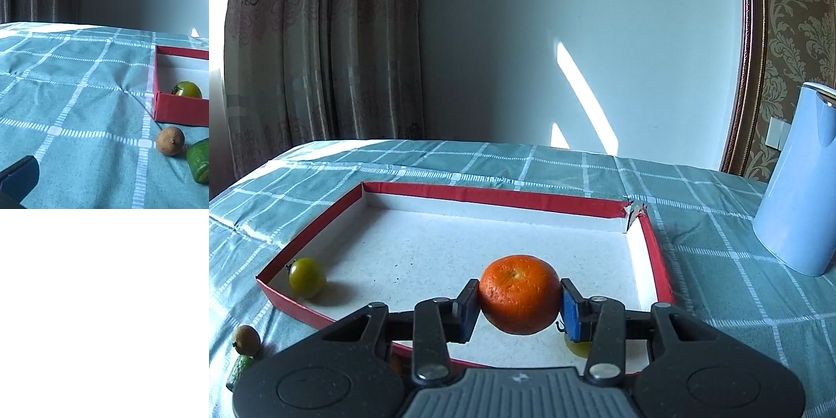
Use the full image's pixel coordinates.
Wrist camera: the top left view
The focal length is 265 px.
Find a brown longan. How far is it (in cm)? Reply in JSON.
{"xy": [170, 141], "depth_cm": 22.0}
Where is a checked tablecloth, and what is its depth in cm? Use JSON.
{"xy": [49, 97], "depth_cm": 31.0}
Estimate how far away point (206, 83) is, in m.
0.384
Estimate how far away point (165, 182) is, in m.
0.202
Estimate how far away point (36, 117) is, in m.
0.268
